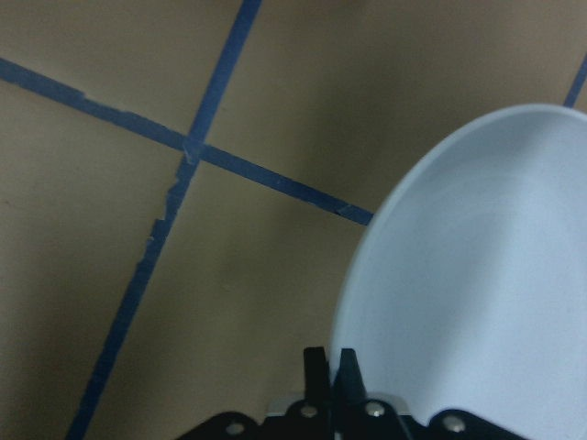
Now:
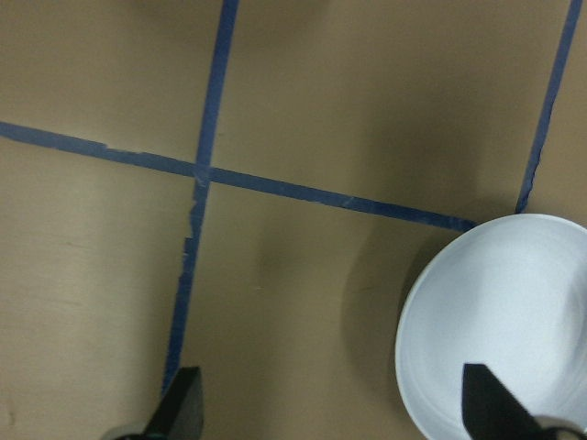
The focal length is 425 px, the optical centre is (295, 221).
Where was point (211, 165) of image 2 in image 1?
[205, 141]
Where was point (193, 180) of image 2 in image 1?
[180, 154]
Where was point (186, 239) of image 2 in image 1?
[157, 221]
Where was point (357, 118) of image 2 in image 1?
[370, 125]
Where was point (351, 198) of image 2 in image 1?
[348, 205]
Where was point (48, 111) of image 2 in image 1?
[14, 32]
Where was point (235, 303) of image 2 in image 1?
[200, 302]
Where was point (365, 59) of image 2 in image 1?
[391, 63]
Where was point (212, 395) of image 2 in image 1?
[154, 402]
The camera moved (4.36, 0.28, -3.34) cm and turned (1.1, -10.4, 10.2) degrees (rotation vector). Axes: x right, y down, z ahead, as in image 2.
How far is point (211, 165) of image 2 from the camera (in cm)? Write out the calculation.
Match in image 1: (205, 141)
Lens distortion: small
Corrected for the turn = (205, 141) rotated by (-1.1, 10.4, -10.2) degrees = (272, 161)
Disparity in x = 272 - 211 = 61 px
Pixels from centre = 272 - 295 = -23 px
Depth = (focal length * move right - pixels from centre * move ahead) / disparity = (425 * 4.36 - (-23) * (-3.34)) / 61 = (1853 - 76.82) / 61 = 1776.18 / 61 = 29.1 cm
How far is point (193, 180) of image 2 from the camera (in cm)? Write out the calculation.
Match in image 1: (180, 154)
Lens distortion: small
Corrected for the turn = (180, 154) rotated by (-1.1, 10.4, -10.2) degrees = (251, 178)
Disparity in x = 251 - 193 = 58 px
Pixels from centre = 251 - 295 = -44 px
Depth = (focal length * move right - pixels from centre * move ahead) / disparity = (425 * 4.36 - (-44) * (-3.34)) / 58 = (1853 - 146.96) / 58 = 1706.04 / 58 = 29.4 cm
